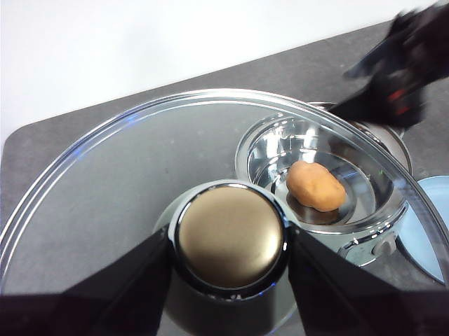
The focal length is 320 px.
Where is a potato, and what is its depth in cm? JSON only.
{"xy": [316, 188], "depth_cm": 46.1}
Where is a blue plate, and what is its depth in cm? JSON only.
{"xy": [414, 237], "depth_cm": 49.2}
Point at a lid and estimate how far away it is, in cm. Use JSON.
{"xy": [99, 199], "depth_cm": 61.1}
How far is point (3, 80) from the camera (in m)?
0.705
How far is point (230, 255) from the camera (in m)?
0.105
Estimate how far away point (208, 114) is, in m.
0.680
